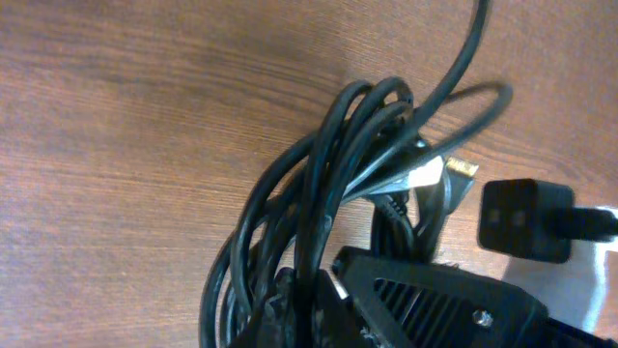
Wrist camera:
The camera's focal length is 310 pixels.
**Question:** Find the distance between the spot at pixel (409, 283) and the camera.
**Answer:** Roughly 13.9 cm.

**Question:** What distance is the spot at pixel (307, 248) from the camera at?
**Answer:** About 8.8 cm from the camera.

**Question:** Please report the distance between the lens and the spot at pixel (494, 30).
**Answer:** I'd estimate 33.0 cm.

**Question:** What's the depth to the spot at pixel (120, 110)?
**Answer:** The camera is 20.5 cm from the spot at pixel (120, 110).

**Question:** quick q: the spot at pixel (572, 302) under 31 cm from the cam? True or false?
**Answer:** true

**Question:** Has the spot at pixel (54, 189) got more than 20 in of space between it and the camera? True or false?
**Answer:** false

